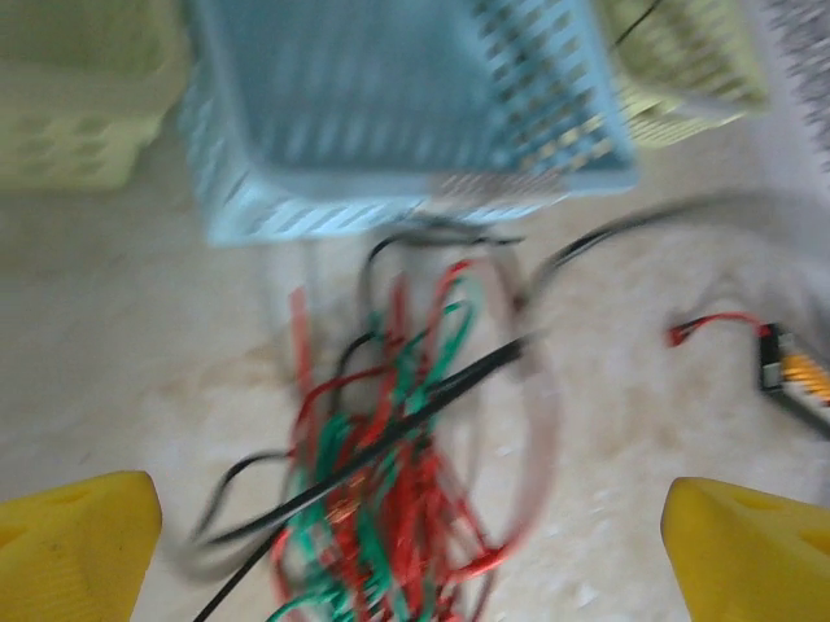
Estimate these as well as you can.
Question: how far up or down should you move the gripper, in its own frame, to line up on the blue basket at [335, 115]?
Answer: 0.049 metres up

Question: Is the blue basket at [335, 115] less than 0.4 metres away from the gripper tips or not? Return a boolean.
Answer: true

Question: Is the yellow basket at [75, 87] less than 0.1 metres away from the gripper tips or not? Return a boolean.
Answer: false

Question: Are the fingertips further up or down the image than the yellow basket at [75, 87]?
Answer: down

